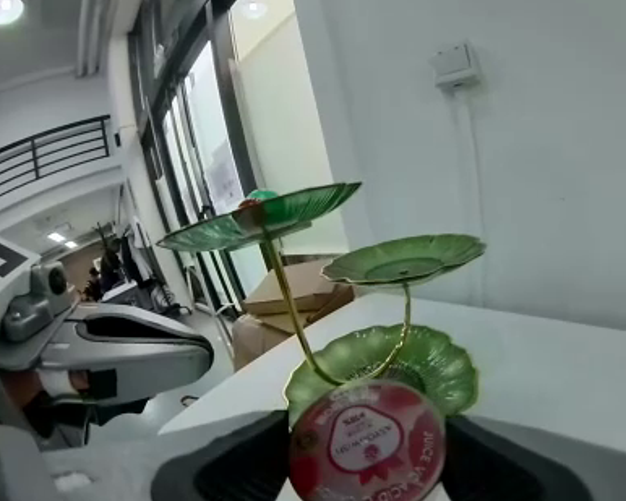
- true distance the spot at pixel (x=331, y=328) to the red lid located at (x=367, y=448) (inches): 18.3
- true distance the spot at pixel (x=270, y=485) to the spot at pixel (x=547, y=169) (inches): 22.4
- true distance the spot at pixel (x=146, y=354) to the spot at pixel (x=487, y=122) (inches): 23.4
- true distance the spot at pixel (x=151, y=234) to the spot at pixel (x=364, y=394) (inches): 155.5
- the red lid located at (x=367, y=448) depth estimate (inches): 2.7
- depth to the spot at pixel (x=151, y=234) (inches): 129.5
